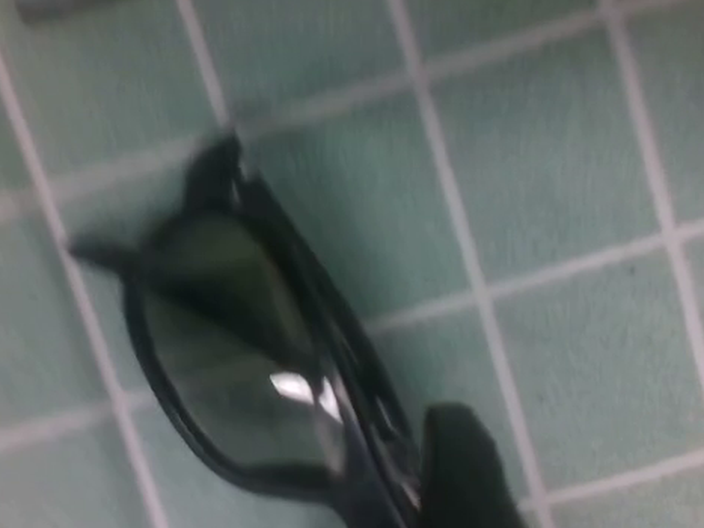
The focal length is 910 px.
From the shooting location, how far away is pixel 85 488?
191 mm

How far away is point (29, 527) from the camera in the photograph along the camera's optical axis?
19.0 cm

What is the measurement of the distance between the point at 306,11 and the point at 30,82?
0.057 meters

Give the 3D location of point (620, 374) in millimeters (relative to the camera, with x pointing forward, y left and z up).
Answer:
(192, -55, -23)

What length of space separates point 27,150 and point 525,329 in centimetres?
10.8

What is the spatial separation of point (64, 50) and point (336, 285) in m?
0.072

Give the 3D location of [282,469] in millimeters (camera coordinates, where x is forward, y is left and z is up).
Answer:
(192, 15, -44)

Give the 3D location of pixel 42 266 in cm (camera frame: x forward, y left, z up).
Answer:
(18.5, 6.3, 0.0)

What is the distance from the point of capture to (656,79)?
188 mm

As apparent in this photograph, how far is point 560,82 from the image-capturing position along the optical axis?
187 mm

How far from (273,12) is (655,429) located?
0.115m

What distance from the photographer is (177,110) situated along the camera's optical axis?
0.600ft

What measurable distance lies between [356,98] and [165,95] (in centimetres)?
3.8

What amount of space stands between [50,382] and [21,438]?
0.046ft

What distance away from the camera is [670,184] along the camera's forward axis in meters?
0.190

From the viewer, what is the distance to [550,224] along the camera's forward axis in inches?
7.46

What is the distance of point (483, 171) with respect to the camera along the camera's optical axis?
188mm

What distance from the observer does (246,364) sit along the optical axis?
0.622 feet
